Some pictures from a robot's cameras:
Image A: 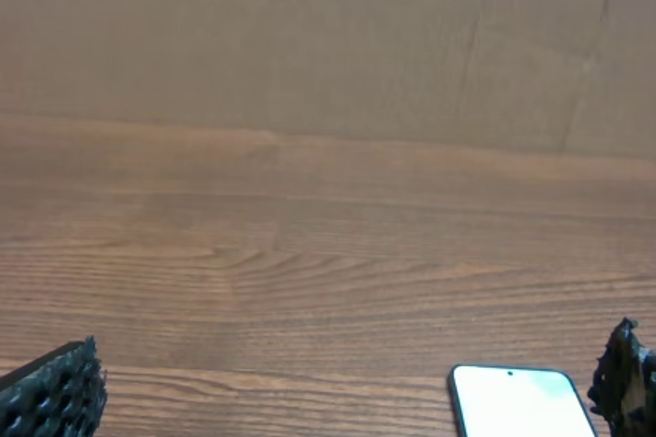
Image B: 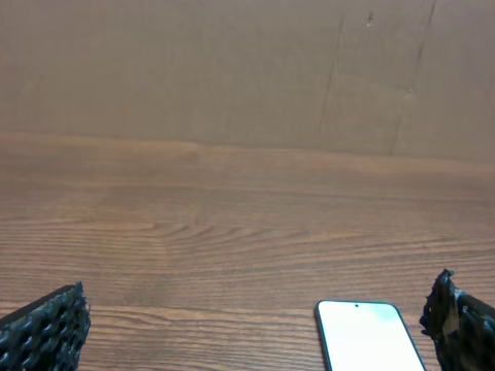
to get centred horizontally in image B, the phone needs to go left.
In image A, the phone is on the right.
